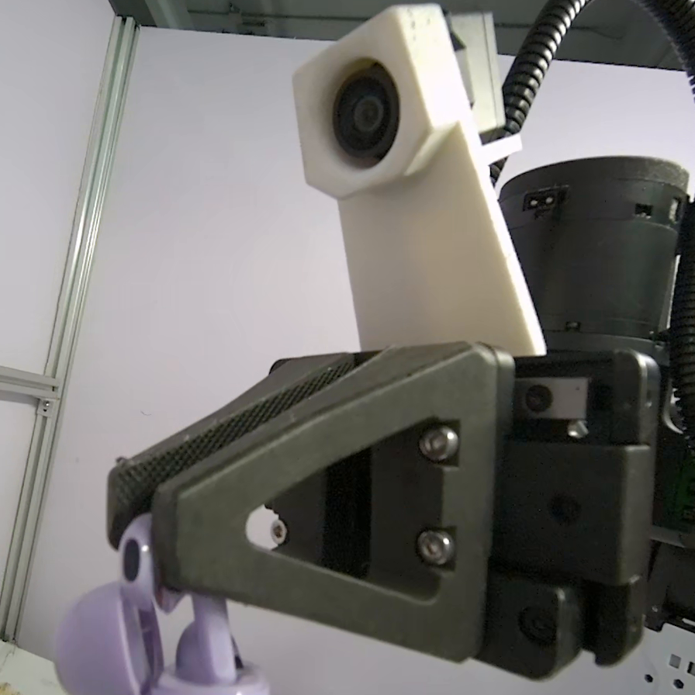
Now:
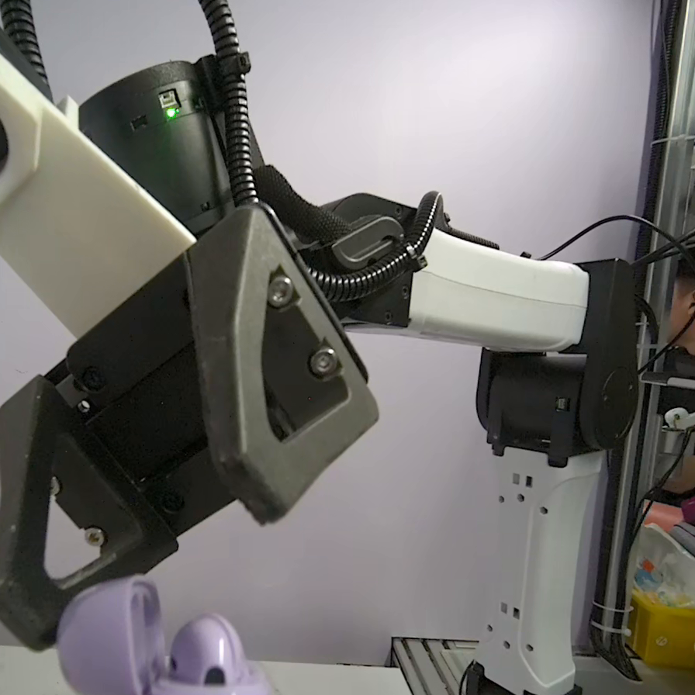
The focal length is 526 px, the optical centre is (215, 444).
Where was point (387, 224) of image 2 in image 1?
moved
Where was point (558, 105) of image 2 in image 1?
out of view
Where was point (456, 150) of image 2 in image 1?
hidden
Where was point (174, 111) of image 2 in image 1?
moved
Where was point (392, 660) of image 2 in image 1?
out of view
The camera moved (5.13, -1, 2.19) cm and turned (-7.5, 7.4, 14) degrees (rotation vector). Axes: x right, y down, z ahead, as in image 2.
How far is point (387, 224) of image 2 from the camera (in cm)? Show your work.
Same point in image 1: it moved, so can't triangulate
Depth ~ 25.0 cm
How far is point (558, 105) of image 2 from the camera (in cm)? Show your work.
Same point in image 1: out of view, so can't triangulate
Depth ~ 66.2 cm
